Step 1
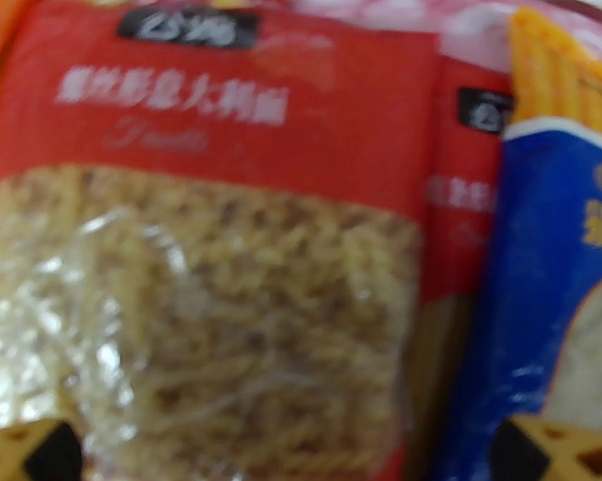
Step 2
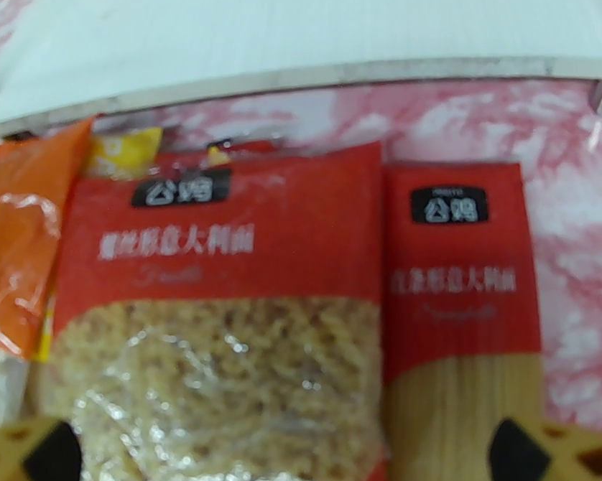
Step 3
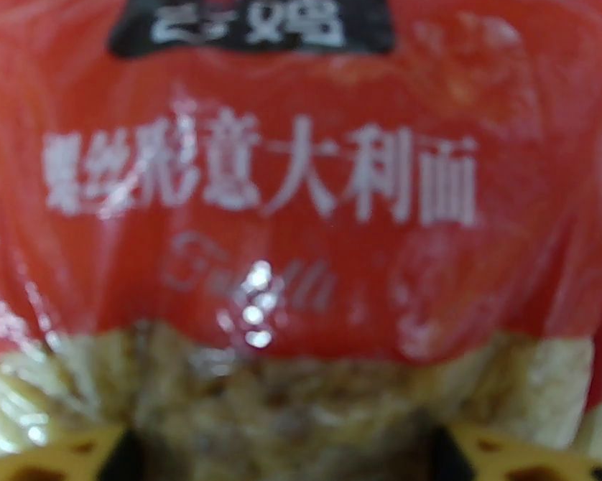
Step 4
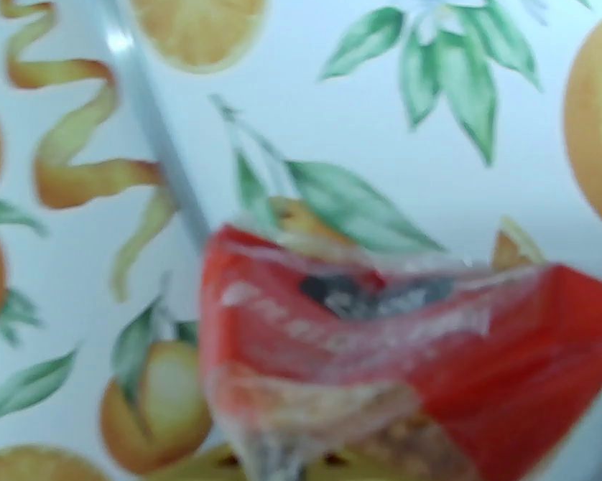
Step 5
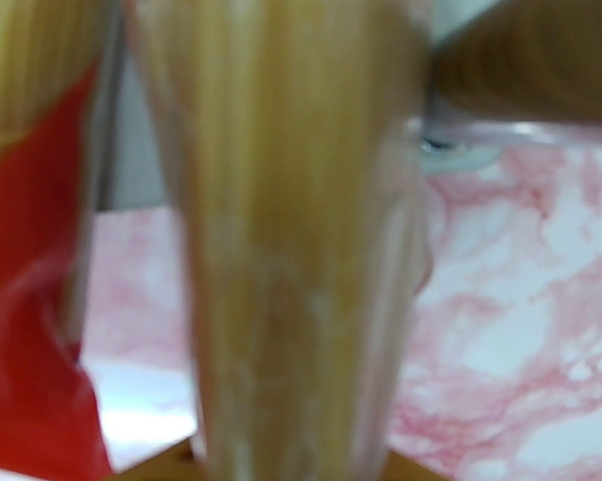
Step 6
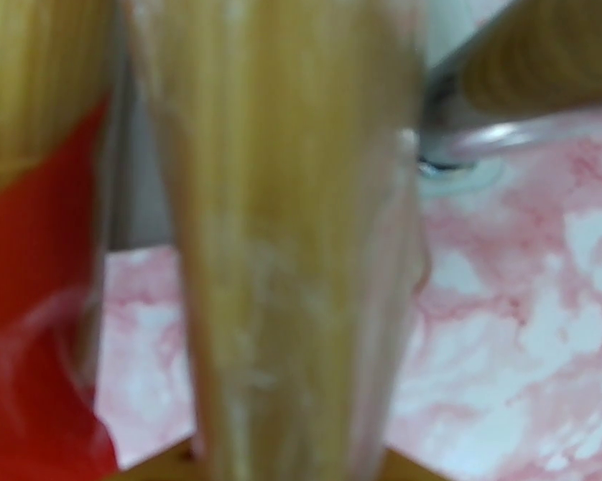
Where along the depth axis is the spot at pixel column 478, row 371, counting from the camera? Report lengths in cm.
19.6 centimetres
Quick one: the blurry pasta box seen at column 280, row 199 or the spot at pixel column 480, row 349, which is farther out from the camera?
the spot at pixel column 480, row 349
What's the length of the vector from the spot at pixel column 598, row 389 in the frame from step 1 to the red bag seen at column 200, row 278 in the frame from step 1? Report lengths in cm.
14.0 centimetres
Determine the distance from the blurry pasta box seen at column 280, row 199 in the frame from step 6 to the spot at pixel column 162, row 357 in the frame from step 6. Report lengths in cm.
15.1 centimetres
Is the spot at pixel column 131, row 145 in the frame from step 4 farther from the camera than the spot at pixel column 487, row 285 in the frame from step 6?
yes
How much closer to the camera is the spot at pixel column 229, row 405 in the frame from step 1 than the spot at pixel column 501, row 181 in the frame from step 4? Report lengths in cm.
41.4 centimetres
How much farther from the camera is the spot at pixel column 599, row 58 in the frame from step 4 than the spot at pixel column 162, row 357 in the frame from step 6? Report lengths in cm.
21.9 centimetres
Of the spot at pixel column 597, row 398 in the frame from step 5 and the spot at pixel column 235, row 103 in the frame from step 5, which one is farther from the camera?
the spot at pixel column 597, row 398 in the frame from step 5
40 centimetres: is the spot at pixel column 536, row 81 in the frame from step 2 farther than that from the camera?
no
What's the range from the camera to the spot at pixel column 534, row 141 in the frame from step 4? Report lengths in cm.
49.1 centimetres
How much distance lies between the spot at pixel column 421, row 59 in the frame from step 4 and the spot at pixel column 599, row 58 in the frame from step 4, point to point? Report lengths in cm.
21.3 centimetres
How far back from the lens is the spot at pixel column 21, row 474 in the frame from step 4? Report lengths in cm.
60.5 centimetres
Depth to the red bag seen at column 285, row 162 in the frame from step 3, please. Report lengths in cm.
7.4 centimetres
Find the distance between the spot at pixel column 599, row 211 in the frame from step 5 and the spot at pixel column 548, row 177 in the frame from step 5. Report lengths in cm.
3.7 centimetres
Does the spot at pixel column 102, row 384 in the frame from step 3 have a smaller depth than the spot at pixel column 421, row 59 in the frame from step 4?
yes
